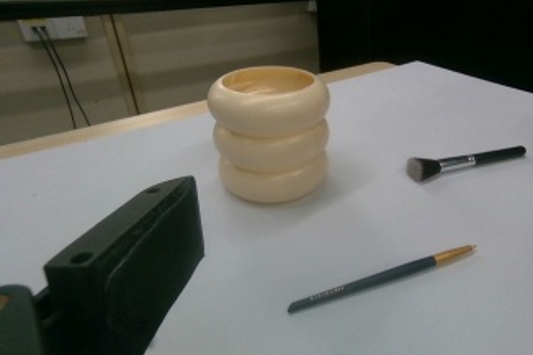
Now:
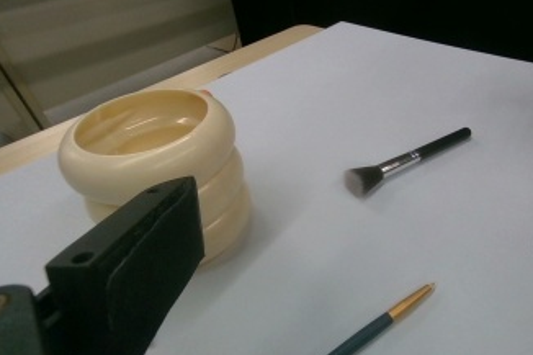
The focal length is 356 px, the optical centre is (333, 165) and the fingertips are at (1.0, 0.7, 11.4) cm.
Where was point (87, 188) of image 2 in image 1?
[223, 118]
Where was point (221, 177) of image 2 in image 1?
[312, 134]
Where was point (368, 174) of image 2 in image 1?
[428, 163]
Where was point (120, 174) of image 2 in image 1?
[248, 108]
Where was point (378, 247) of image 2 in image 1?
[429, 217]
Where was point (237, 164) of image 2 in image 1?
[324, 133]
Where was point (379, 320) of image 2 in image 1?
[424, 260]
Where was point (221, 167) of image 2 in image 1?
[313, 126]
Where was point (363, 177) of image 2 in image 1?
[423, 164]
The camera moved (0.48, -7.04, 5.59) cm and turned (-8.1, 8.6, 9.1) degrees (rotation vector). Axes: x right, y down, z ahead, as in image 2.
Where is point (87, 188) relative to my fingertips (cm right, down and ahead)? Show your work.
Match in image 1: (223, 118)
Lens distortion: small
With the camera's turn undone = (223, 118) rotated by (8.1, -8.6, -9.1) degrees = (146, 85)
Shift in y = 85 - 188 = -103 px
Pixels from centre = 85 - 165 = -80 px
Depth = (focal length * move down - pixels from centre * move ahead) / shift = (356 * (-7.04) - (-80) * 5.59) / (-103) = (-2506.24 - (-447.2)) / (-103) = -2059.04 / (-103) = 20.0 cm
Right of the camera ≈ -14.0 cm
Down from the camera ≈ 1.3 cm
From the fingertips = (right, down, depth) - fingertips = (-14.0, 1.3, 20.0) - (1.0, 0.7, 11.4) = (-15.0, 0.6, 8.6) cm
Between the fingers? no
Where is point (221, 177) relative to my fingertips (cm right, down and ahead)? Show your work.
Match in image 1: (312, 134)
Lens distortion: small
With the camera's turn undone = (312, 134) rotated by (8.1, -8.6, -9.1) degrees = (248, 89)
Shift in y = 89 - 177 = -88 px
Pixels from centre = 89 - 165 = -76 px
Depth = (focal length * move down - pixels from centre * move ahead) / shift = (356 * (-7.04) - (-76) * 5.59) / (-88) = (-2506.24 - (-424.84)) / (-88) = -2081.4 / (-88) = 23.7 cm
Right of the camera = (x - centre x) * depth / focal length = (221 - 333) * 23.7 / 356 = -7.5 cm
Down from the camera = (y - centre y) * depth / focal length = (177 - 165) * 23.7 / 356 = 0.8 cm
From the fingertips = (right, down, depth) - fingertips = (-7.5, 0.8, 23.7) - (1.0, 0.7, 11.4) = (-8.5, 0.1, 12.3) cm
Between the fingers? no
